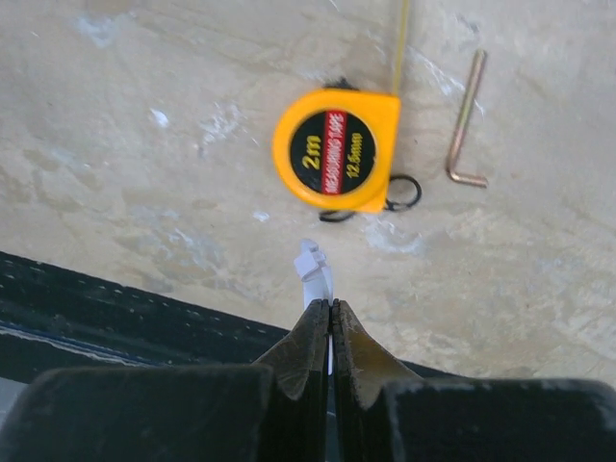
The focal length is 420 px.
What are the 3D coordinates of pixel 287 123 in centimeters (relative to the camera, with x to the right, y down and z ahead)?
(-0.9, -4.8, 19.0)

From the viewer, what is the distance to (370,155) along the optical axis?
0.189m

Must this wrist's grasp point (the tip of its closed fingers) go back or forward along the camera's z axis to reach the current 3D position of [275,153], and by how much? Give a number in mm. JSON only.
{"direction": "forward", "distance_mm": 49}

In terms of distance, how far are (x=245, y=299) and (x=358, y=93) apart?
0.141 metres

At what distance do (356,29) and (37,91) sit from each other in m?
0.162

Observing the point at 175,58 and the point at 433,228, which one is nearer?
the point at 175,58

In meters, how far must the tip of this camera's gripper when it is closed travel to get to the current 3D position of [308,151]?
0.079

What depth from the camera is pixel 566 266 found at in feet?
0.731

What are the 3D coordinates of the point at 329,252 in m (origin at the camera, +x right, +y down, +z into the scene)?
(0.013, 0.012, 0.237)

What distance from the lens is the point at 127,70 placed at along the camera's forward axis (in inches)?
8.18

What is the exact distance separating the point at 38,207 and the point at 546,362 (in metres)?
0.320

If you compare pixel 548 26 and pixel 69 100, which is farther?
pixel 69 100

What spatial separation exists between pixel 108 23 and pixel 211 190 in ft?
0.293

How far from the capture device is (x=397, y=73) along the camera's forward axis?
192 millimetres

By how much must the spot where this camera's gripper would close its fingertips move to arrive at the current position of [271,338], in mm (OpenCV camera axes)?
(-32, 42, 126)

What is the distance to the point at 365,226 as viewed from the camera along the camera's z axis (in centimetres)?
22.8

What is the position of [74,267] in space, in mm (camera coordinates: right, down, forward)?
(-141, 22, 263)

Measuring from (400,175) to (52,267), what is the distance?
0.724ft

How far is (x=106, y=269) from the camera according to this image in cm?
26.1

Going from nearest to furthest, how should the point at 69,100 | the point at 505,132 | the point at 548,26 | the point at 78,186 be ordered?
the point at 548,26 → the point at 505,132 → the point at 69,100 → the point at 78,186

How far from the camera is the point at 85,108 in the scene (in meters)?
0.219

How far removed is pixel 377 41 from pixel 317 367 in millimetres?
156

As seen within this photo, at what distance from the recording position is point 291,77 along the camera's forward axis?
7.85 inches

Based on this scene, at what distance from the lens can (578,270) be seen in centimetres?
22.3

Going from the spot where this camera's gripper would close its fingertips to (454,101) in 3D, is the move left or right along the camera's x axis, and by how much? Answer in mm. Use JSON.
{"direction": "right", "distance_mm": 61}

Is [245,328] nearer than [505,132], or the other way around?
[505,132]

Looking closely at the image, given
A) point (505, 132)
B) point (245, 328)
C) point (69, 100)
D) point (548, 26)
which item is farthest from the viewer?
point (245, 328)
